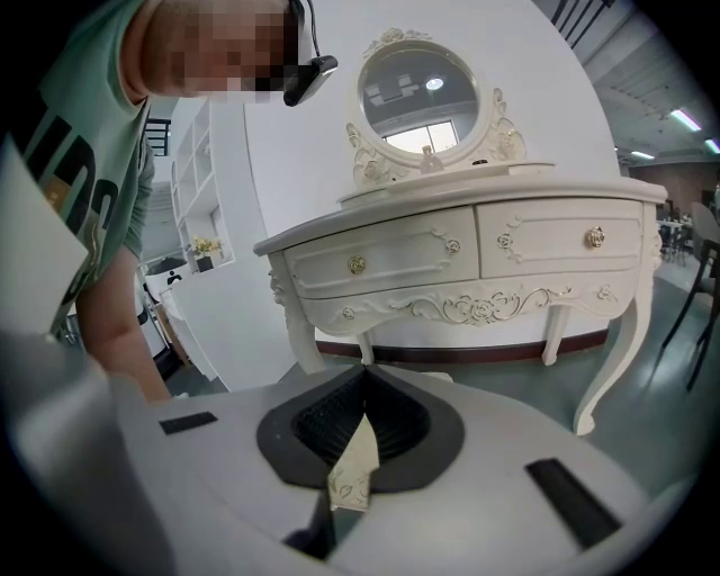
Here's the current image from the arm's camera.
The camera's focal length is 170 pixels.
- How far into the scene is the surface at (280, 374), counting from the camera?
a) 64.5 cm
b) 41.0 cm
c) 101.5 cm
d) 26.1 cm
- c) 101.5 cm
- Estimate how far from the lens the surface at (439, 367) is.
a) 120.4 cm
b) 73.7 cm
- b) 73.7 cm
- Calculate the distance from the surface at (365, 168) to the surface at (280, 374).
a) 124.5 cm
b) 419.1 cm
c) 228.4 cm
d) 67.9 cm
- a) 124.5 cm
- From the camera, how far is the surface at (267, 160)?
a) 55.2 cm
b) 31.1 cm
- a) 55.2 cm
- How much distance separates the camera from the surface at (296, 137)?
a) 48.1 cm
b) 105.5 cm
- a) 48.1 cm
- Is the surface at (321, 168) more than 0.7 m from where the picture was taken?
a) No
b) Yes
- a) No
